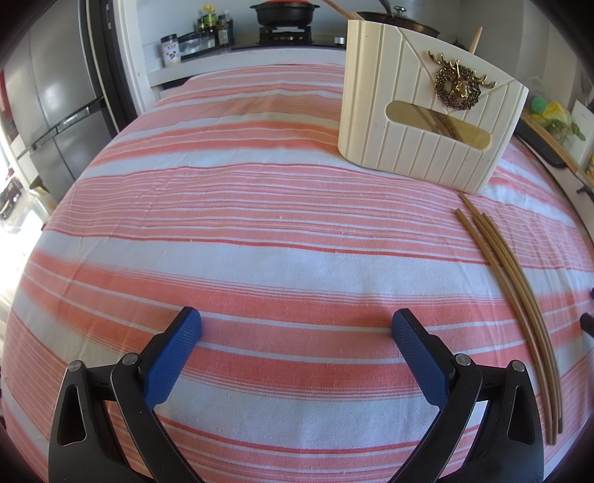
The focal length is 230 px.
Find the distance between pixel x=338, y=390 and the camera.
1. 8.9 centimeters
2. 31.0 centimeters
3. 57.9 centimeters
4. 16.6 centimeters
1.
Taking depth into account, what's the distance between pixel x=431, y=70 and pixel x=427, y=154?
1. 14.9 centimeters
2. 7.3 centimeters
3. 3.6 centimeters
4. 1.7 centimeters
2.
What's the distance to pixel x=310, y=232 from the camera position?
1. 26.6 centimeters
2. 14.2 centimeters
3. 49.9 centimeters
2.
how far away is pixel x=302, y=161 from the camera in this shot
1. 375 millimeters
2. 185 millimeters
2.
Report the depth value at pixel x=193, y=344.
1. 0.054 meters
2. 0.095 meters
2.
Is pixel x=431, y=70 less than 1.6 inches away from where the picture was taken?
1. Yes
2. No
2.
